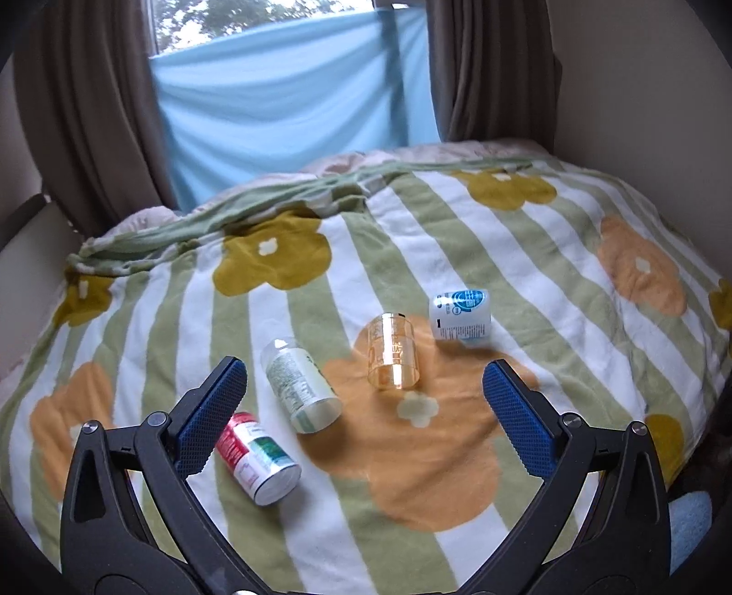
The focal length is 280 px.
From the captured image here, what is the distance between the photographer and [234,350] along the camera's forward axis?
37.5 cm

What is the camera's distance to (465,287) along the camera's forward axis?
422mm

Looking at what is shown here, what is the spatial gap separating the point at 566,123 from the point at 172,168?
62.24 inches

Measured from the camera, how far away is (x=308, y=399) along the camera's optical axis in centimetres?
25.9

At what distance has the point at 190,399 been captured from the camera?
0.238ft

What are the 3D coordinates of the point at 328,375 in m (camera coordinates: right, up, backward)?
(-0.047, -0.112, -0.335)

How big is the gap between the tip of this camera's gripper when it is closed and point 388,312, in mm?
278

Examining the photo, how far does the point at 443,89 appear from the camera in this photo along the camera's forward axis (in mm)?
842

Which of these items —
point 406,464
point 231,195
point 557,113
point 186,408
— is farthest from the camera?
point 557,113

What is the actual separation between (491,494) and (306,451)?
193 millimetres

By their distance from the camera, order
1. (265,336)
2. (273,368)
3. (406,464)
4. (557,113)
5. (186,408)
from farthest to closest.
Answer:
(557,113), (265,336), (273,368), (406,464), (186,408)

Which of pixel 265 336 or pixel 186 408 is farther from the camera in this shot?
pixel 265 336

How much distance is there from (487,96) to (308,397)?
1.165 metres

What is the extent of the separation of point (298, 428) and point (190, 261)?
47.2cm

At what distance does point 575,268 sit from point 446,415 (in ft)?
1.164

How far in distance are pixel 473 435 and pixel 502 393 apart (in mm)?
205

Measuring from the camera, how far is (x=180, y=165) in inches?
31.29

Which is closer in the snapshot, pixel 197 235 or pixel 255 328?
pixel 255 328

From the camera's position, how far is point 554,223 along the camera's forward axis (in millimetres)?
477

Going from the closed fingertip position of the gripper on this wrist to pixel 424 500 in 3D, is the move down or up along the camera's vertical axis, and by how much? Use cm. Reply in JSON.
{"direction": "down", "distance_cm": 16.7}

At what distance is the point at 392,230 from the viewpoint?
0.550 m

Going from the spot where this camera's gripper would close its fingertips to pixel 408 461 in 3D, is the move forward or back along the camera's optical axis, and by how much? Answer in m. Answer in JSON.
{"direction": "forward", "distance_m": 0.109}

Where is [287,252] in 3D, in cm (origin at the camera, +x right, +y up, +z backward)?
(-15.1, 6.0, -52.6)

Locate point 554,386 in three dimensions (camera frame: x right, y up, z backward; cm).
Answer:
(21.8, -11.8, -26.1)

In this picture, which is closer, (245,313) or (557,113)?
(245,313)

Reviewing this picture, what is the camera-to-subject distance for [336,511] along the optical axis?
0.201m

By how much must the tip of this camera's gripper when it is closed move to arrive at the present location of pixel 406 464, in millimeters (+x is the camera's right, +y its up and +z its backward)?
(40, -143, -106)
